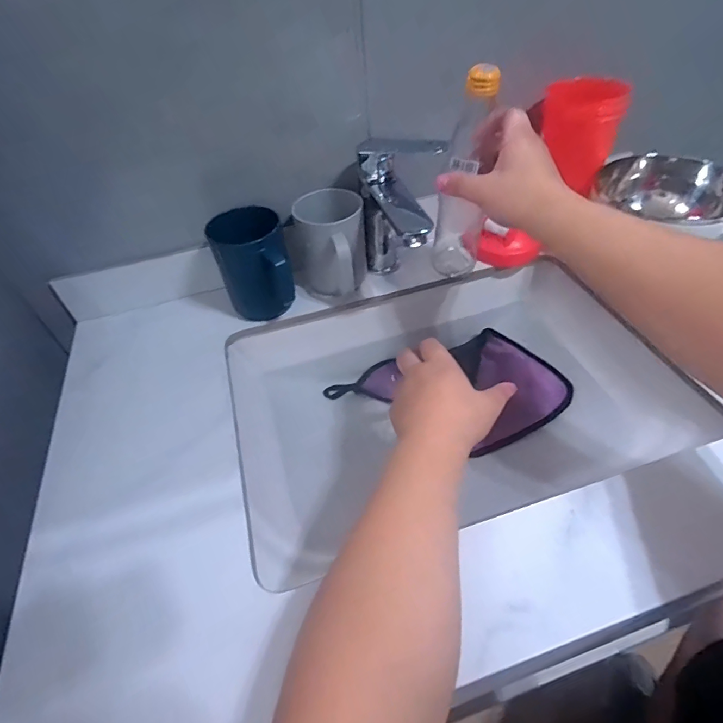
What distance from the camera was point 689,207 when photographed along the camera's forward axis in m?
0.521

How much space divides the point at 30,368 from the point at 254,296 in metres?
0.284

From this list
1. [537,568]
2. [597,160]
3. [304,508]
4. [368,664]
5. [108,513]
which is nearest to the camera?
[368,664]

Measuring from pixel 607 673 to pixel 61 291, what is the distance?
1144mm

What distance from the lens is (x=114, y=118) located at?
0.488 m

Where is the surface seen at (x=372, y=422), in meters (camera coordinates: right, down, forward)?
(0.014, 0.079, 0.563)

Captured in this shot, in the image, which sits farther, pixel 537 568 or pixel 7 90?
pixel 7 90

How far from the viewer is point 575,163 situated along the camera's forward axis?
0.526m

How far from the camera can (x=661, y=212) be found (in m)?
0.546

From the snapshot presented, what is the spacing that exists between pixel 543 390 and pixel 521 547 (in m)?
0.244

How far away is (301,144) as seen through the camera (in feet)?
1.783

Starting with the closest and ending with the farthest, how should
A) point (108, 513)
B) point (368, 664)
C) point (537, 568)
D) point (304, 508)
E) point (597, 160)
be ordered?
point (368, 664)
point (537, 568)
point (108, 513)
point (304, 508)
point (597, 160)

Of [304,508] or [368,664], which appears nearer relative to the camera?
[368,664]

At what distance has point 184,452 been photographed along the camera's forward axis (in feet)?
1.512

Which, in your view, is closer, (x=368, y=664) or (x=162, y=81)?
(x=368, y=664)

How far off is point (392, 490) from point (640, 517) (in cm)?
20.2

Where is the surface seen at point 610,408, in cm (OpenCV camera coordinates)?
(28.7, 5.4, 50.3)

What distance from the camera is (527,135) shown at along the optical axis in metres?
0.398

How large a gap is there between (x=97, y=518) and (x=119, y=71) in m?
0.461

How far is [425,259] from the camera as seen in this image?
0.583 meters

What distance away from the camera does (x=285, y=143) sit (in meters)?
0.544

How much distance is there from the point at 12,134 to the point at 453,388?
0.507 m

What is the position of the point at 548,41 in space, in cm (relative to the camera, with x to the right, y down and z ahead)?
(23.7, -40.6, 55.1)
